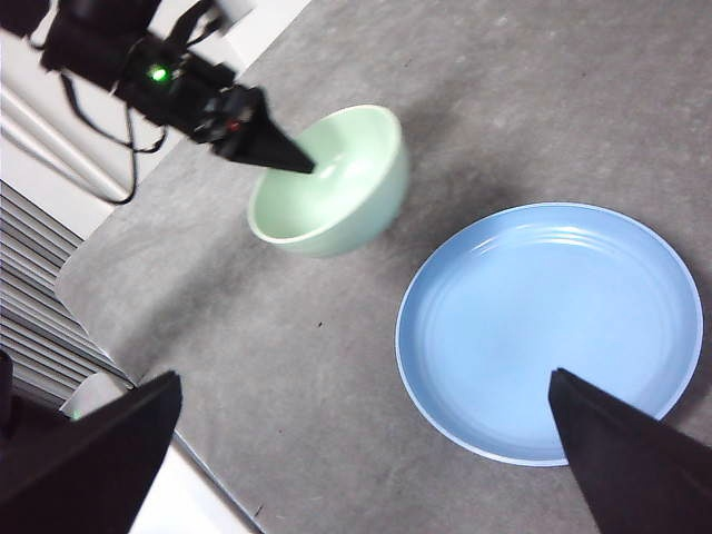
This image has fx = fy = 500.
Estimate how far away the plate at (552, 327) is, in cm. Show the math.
True size ≈ 19.7 cm
Edge pixels: (409, 396), (684, 265)
Apparent size = √((684 - 409)² + (396 - 265)²) = 305 px
Depth = focal length × true size / apparent size = 500 × 19.7 / 305 = 32.3 cm
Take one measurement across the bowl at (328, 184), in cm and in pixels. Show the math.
True size ≈ 12.9 cm
Edge pixels: (280, 247), (398, 121)
Apparent size = √((398 - 280)² + (247 - 121)²) = 173 px
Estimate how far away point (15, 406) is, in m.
0.437
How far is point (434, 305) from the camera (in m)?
0.400
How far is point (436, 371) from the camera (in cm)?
37.1
